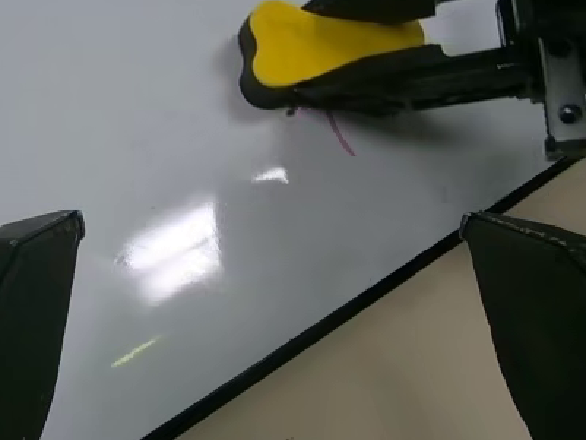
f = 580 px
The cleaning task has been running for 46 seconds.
[request] camera to the eraser seen at (323, 54) distance pls
[reply] approx. 20.7 cm
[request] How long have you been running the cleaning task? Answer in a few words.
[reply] 46 seconds
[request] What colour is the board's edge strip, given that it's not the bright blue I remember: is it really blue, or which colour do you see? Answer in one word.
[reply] Black
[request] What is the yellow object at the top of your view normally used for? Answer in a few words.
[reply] Wiping marks off a whiteboard
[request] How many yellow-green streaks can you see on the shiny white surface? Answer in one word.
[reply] One
[request] How far away from the viewer does the drawings seen at (339, 135) sit?
[reply] approx. 21.6 cm
